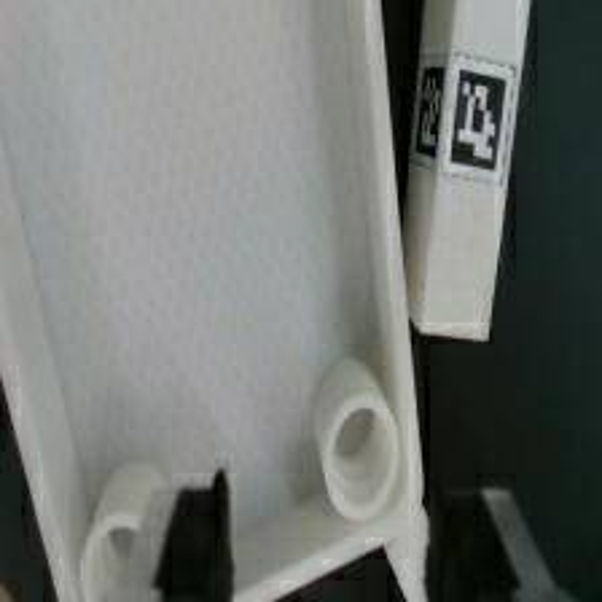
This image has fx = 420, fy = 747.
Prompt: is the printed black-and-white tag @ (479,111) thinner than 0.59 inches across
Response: No

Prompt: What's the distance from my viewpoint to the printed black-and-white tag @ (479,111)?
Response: 6.8 inches

